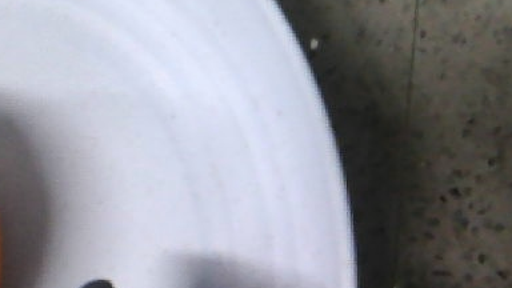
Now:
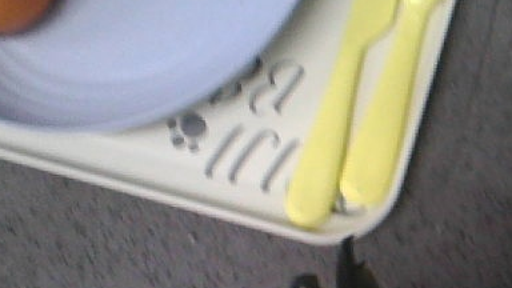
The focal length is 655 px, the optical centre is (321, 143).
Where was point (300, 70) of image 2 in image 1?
out of view
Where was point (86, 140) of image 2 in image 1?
out of view
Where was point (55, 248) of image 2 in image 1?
out of view
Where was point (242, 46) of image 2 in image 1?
out of view
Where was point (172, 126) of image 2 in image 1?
out of view
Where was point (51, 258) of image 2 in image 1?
out of view
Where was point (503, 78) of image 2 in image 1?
out of view
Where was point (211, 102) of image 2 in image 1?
out of view
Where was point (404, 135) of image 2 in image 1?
out of view
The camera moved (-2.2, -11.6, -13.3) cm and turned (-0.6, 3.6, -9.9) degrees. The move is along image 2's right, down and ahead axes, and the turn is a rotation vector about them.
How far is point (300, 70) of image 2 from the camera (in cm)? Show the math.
Same point in image 1: out of view, so can't triangulate
Estimated depth ≈ 31.7 cm
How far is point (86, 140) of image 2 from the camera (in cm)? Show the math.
Same point in image 1: out of view, so can't triangulate
Estimated depth ≈ 32.2 cm
